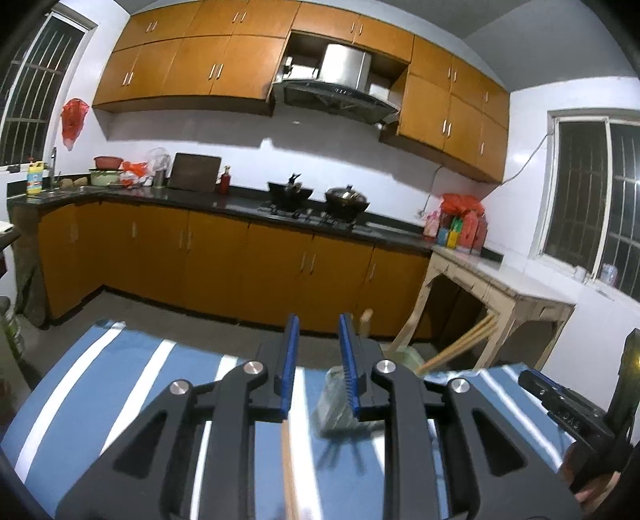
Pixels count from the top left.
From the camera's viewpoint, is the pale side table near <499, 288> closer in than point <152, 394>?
no
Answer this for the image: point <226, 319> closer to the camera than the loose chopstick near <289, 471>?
no
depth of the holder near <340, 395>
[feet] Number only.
0.9
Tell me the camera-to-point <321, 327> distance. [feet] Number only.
5.4
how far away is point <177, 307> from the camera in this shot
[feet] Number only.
5.0
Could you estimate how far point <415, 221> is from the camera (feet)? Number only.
6.9
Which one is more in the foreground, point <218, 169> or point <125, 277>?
point <125, 277>
